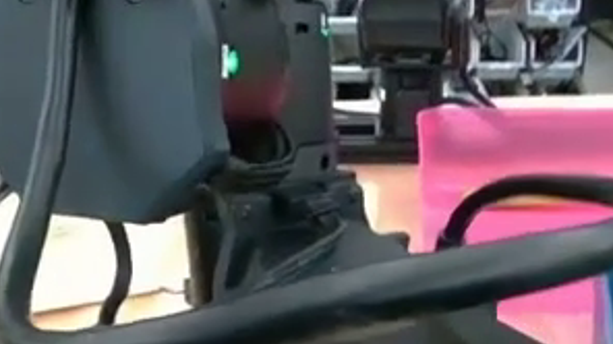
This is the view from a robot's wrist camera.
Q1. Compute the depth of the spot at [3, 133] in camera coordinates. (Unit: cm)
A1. 15.3 centimetres.

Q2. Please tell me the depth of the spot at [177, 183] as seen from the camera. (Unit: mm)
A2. 141 millimetres.

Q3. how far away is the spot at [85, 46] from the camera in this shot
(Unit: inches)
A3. 5.8 inches.

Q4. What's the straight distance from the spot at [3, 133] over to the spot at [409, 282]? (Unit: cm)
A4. 11.5 centimetres.

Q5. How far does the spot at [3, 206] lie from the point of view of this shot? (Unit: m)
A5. 0.554 metres.

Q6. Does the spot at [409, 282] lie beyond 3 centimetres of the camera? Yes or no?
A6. Yes.

